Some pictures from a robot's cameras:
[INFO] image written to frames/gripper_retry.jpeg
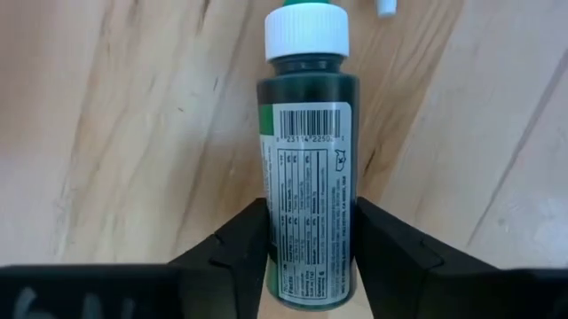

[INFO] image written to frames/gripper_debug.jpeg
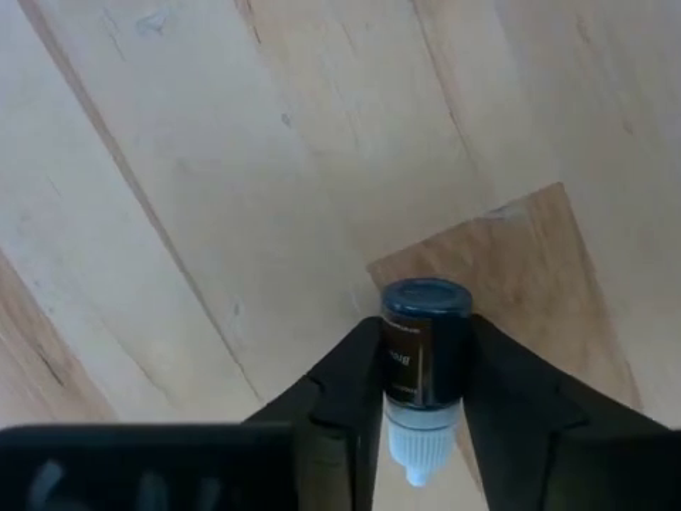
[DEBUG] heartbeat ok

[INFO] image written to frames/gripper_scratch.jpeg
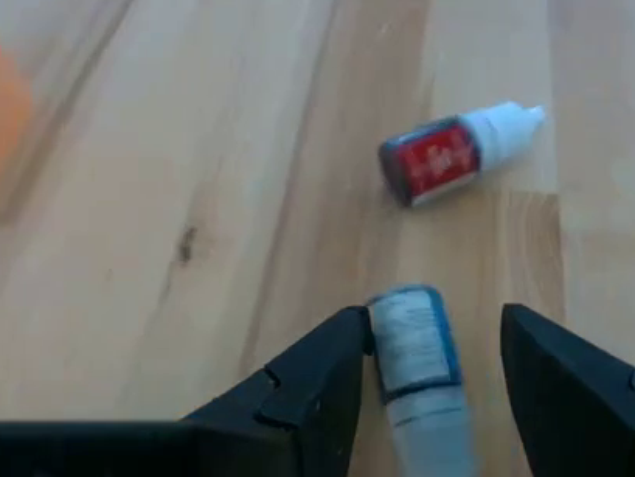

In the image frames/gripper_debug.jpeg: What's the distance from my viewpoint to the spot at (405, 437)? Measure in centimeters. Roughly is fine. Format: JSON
{"value_cm": 10}
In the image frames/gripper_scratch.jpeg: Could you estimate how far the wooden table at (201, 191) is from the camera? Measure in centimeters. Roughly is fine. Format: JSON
{"value_cm": 15}
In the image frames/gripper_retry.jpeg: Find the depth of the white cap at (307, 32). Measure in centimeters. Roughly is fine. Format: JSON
{"value_cm": 8}
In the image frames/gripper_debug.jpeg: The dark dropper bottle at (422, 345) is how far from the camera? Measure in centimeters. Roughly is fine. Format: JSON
{"value_cm": 9}
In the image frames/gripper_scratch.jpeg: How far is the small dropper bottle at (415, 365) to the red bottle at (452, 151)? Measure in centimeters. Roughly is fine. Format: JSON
{"value_cm": 6}
